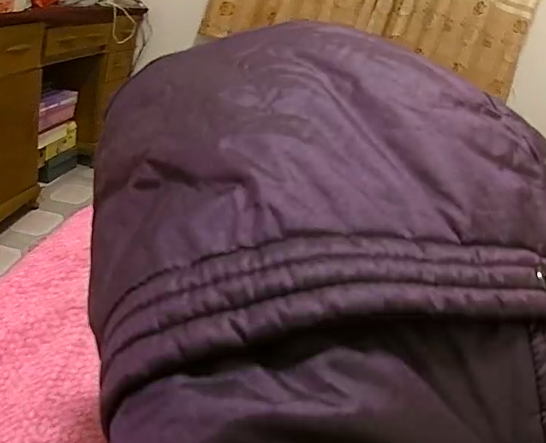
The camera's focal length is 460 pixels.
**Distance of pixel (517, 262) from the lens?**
9.2 centimetres.

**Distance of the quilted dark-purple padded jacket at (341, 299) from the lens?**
8.3 centimetres.

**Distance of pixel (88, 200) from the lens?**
168.5 centimetres.

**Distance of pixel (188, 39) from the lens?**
202.9 centimetres.

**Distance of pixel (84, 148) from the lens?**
191.2 centimetres.

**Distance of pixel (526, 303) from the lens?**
8.7 centimetres.

